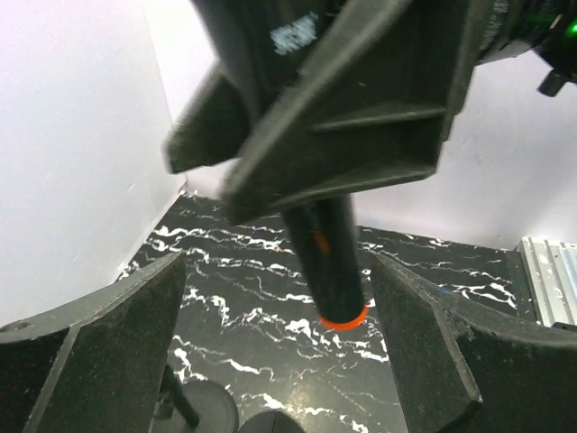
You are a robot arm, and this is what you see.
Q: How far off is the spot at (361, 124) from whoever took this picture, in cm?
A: 11.3 cm
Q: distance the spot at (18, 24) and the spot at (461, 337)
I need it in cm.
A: 56.7 cm
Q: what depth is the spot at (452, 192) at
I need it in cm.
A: 67.2 cm
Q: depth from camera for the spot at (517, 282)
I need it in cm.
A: 63.4 cm
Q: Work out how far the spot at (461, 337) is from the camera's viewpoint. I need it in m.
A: 0.077 m
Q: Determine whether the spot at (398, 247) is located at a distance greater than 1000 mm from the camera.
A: no
